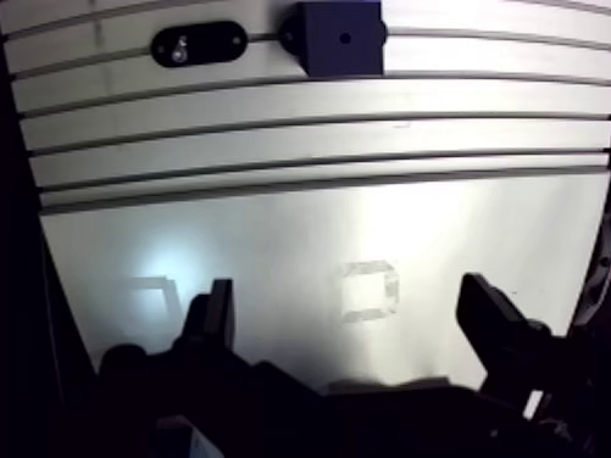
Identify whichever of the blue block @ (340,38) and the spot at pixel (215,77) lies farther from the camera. the spot at pixel (215,77)
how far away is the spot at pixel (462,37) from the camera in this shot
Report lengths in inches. 19.5 in
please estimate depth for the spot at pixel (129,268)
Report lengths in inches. 22.6 in
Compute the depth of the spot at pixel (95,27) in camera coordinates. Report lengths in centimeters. 44.4 cm
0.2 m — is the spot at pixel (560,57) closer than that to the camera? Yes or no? no
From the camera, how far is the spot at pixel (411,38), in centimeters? 48.9 cm
